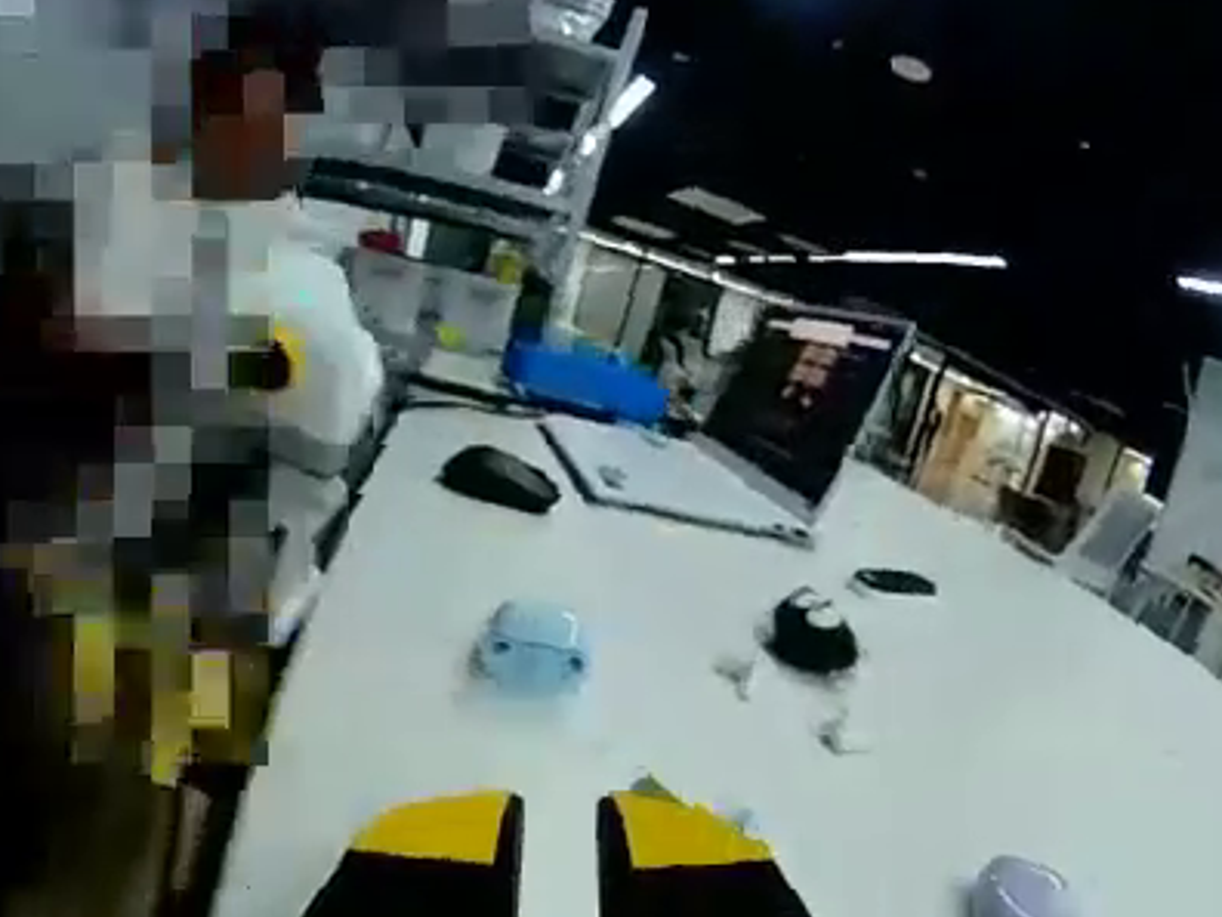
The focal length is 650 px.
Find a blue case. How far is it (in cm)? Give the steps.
Location: (526, 649)
Opposite edges: (473, 648), (587, 648)
Size in the image = 587 − 473 = 114 px
Physical size ≈ 5.3 cm
Depth = focal length × physical size / size in the image = 650 × 5.3 / 114 = 30.2 cm
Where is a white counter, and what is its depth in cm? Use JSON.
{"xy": [631, 631], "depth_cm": 37.1}
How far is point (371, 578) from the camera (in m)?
0.343
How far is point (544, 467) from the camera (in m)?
0.671
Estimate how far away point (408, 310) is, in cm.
209.9
